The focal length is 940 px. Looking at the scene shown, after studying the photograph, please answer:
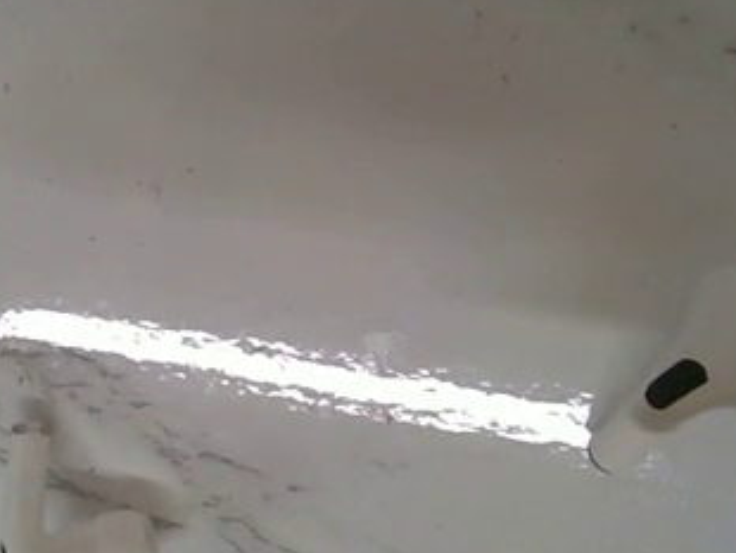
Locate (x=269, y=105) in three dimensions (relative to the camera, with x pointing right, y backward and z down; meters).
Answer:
(-0.013, -0.118, -0.022)

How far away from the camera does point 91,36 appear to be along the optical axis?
118 mm

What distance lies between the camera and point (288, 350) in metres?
0.131

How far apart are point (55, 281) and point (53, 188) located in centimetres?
1.4

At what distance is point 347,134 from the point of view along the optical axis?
11.8 centimetres

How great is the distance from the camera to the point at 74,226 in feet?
0.424

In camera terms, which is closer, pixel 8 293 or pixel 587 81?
pixel 587 81

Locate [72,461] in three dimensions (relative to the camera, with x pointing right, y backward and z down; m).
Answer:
(-0.047, -0.146, 0.030)

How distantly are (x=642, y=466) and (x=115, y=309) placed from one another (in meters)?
0.075

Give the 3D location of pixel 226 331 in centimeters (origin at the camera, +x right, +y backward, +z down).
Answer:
(-2.0, -13.2, 0.8)

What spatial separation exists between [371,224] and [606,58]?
1.35 inches

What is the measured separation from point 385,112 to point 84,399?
0.065 meters

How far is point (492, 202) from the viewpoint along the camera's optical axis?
4.67 inches

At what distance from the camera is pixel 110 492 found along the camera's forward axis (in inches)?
5.78

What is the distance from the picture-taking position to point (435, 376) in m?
0.129

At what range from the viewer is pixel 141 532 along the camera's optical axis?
0.479 ft

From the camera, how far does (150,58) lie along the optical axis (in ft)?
0.387

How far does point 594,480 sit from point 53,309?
80 millimetres

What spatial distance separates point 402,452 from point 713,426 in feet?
0.132
